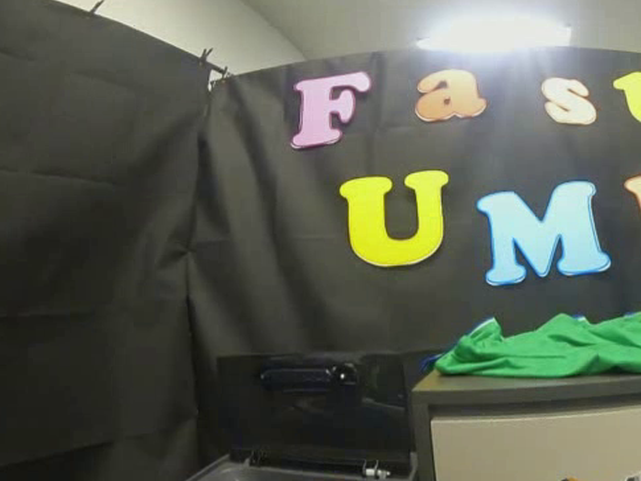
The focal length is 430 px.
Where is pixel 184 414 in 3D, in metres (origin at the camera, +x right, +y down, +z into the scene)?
(-0.422, 0.525, 1.106)

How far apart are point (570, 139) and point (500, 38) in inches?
23.99

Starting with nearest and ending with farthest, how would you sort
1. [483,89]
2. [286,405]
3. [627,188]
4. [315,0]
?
1. [286,405]
2. [627,188]
3. [483,89]
4. [315,0]

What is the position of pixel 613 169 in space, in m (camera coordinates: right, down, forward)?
(0.849, -0.284, 1.076)

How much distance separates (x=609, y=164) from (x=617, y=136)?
0.127 m

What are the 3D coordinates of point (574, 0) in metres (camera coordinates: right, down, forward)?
(1.197, -1.633, 1.769)

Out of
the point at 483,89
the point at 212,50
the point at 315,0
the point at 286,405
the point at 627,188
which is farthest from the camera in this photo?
the point at 315,0

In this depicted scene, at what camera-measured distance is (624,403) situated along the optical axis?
0.981 ft

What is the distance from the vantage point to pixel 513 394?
34.1 cm

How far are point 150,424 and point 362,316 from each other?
2.289 ft

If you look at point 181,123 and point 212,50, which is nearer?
point 181,123

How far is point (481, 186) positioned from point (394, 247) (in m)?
0.335

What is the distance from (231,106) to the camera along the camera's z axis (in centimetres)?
151.8

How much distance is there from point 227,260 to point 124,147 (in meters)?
0.522

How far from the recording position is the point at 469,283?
3.782 feet

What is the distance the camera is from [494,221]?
117.6cm

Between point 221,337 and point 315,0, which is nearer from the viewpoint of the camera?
point 221,337

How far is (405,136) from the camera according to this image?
1.354m

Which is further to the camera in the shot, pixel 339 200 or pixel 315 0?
pixel 315 0

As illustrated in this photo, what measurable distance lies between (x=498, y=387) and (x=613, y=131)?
3.945 feet

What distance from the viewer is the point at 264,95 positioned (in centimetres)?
151.0

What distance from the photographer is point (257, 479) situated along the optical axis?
678 mm

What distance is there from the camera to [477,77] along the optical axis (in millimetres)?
1329
